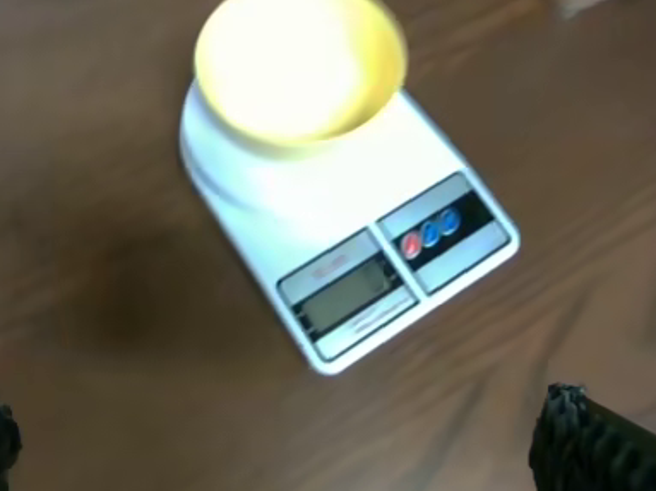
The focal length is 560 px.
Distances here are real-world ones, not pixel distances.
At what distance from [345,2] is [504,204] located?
0.547 feet

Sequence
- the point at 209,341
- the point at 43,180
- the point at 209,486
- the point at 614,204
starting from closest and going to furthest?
the point at 209,486, the point at 209,341, the point at 43,180, the point at 614,204

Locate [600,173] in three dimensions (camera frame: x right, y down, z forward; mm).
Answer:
(185, -50, 396)

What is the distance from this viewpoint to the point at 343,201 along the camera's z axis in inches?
13.63

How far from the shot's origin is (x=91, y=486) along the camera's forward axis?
296mm

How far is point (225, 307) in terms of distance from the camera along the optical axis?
33.9 centimetres

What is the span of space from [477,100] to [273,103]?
159 mm

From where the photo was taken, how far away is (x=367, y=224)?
1.128 feet

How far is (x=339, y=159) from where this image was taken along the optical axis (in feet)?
1.132

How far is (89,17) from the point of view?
1.373 feet

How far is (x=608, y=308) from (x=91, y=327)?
0.317 meters

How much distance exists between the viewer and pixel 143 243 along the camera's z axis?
0.350 metres

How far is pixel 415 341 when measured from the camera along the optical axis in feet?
1.118

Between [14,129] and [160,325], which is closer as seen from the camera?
[160,325]

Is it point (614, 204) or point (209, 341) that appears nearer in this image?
point (209, 341)

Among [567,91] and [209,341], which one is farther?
[567,91]

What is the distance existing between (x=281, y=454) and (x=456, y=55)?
1.017ft

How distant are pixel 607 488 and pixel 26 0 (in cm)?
49.9

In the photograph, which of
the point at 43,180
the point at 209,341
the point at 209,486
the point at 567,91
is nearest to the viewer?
the point at 209,486

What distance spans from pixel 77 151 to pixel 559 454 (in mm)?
364

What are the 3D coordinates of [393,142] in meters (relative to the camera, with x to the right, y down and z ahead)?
(0.041, -0.067, 0.364)

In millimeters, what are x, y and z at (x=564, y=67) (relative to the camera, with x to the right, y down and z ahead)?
(176, -134, 430)

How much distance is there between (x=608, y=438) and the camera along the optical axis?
82 mm
